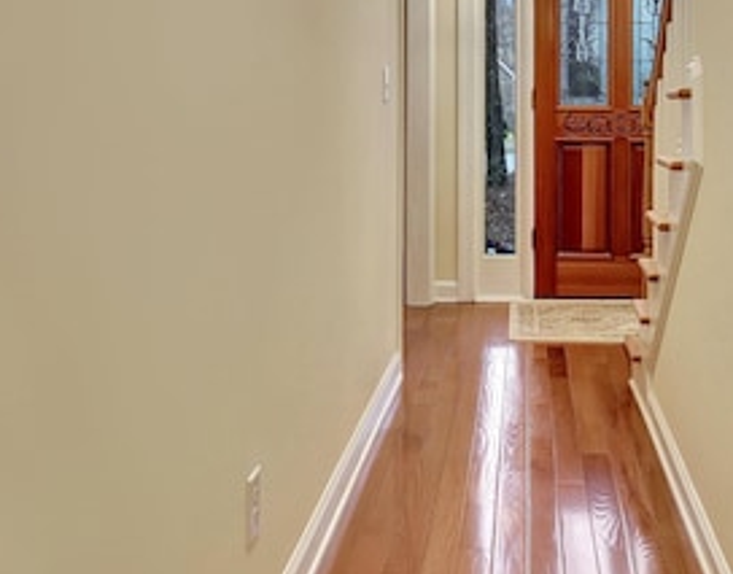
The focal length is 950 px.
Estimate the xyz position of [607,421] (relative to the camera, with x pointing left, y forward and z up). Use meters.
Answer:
(-0.82, 3.28, -0.45)

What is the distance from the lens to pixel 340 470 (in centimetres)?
263

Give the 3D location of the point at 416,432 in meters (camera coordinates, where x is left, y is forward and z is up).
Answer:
(-0.17, 3.26, -0.47)

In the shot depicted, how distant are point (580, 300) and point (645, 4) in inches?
61.5

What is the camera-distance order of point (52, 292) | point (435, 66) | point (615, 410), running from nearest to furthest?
point (52, 292), point (615, 410), point (435, 66)

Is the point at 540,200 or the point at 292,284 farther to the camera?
the point at 540,200

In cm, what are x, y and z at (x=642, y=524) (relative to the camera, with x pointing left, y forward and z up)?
(-72, 254, -60)

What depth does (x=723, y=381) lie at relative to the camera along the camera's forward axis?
2.14 meters

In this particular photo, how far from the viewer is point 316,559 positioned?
7.69ft

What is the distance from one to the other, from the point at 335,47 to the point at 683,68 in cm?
105

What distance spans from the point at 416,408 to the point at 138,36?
244 centimetres

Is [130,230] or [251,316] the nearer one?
[130,230]

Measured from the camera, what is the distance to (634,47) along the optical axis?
461 cm

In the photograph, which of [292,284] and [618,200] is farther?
[618,200]

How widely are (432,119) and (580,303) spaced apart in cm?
121

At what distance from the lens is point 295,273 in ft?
6.80

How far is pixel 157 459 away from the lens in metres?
1.37

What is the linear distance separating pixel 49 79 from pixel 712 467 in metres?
1.78

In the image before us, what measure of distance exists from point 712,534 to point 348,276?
1131 mm

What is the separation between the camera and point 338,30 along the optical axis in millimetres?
2459

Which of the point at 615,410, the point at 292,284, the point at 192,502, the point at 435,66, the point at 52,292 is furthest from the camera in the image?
the point at 435,66

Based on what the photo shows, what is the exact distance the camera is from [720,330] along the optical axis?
2.17 metres

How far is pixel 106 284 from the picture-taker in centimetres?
119
